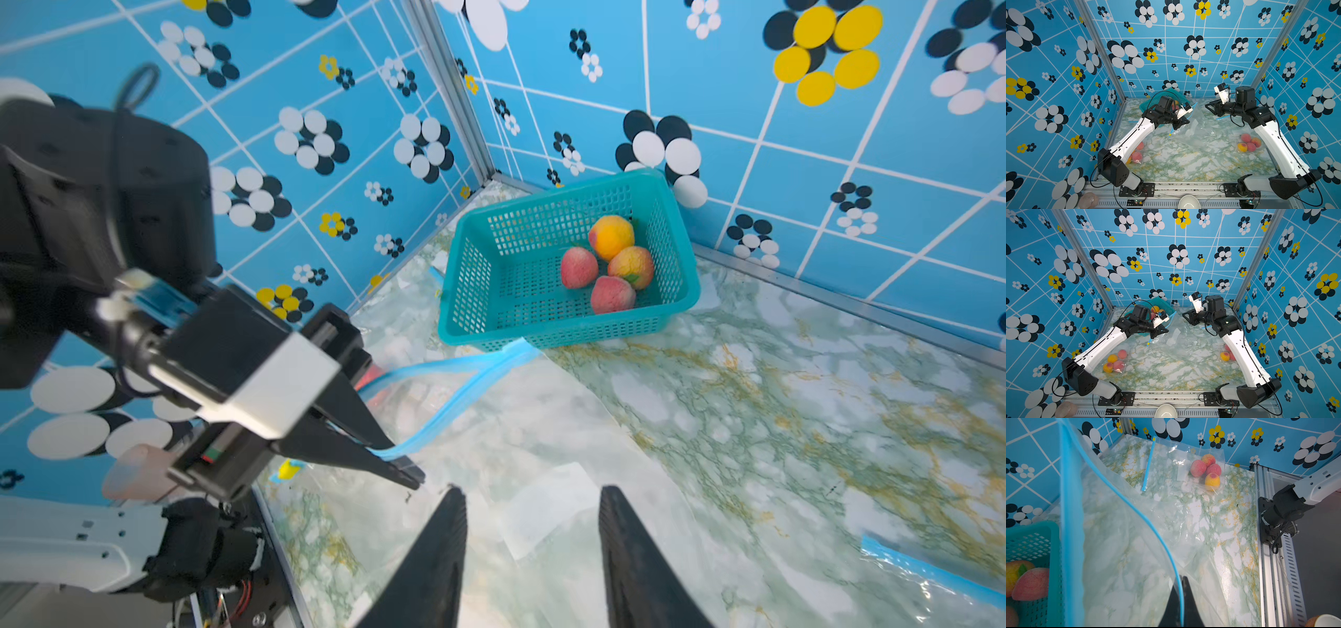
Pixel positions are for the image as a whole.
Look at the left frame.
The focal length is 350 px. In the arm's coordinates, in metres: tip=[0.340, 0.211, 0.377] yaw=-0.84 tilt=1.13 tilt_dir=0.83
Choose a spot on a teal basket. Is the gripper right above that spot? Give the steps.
Teal basket: pixel (567, 336)
Spot straight below the gripper: (597, 576)
Gap right in the picture ≈ -0.008 m
Gap up in the picture ≈ 0.257 m
Picture right, in the arm's axes = (cos(yaw), sin(yaw)) = (cos(-0.84), sin(-0.84)) = (0.667, -0.745)
Picture up, in the arm's axes = (-sin(yaw), cos(yaw)) = (0.745, 0.667)
Move = gap right × picture right + gap up × picture up = -0.008 × (0.667, -0.745) + 0.257 × (0.745, 0.667) = (0.186, 0.177) m
Goal = tip + move = (0.340, 0.211) + (0.186, 0.177) = (0.526, 0.388) m
Length of the move = √(0.186² + 0.177²) = 0.257 m
Lined up (within 0.02 m)? 0.257 ≥ 0.02, so no
